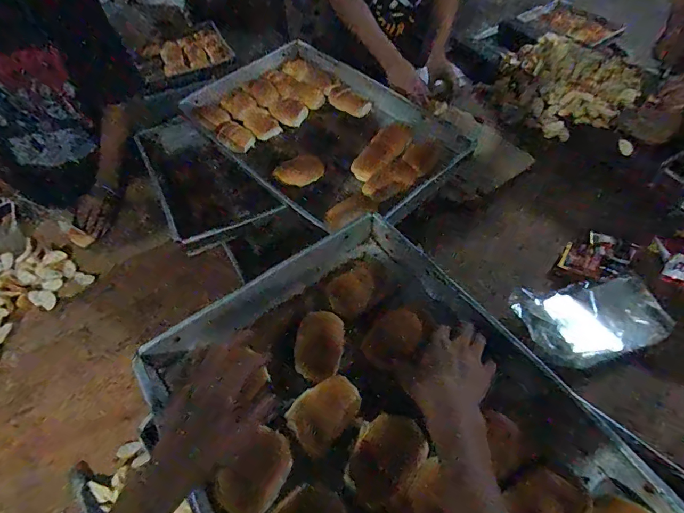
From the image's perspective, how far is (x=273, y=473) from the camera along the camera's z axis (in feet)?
1.61

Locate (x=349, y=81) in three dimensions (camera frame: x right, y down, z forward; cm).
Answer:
(1.9, -43.3, 104.2)

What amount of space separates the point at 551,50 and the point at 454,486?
1130mm

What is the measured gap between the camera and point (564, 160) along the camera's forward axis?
1.01 metres

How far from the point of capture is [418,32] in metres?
1.15

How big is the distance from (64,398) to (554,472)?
0.83 m

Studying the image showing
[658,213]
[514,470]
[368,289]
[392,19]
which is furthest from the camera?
[392,19]

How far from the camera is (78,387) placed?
2.649 ft

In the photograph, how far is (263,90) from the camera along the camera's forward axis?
3.396ft

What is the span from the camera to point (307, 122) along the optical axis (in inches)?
39.07

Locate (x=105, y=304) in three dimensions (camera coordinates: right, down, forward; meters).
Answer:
(-0.496, 0.101, 0.882)

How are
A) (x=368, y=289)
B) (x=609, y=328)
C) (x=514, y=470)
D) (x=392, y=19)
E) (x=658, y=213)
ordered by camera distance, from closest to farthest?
(x=514, y=470) < (x=368, y=289) < (x=609, y=328) < (x=658, y=213) < (x=392, y=19)

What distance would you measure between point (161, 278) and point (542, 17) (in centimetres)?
126.8

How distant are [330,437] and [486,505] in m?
0.19

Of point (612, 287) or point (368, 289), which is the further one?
point (612, 287)

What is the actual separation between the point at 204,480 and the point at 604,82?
1212mm

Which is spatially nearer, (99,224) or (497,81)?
(99,224)

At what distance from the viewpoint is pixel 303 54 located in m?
1.06

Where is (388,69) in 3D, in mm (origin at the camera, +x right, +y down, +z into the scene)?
(128, -516, 1161)

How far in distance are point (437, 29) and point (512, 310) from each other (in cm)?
81.0

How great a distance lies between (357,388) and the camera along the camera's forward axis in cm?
52.5

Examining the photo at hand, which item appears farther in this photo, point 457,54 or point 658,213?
point 457,54

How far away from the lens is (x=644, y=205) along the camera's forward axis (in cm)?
89.3
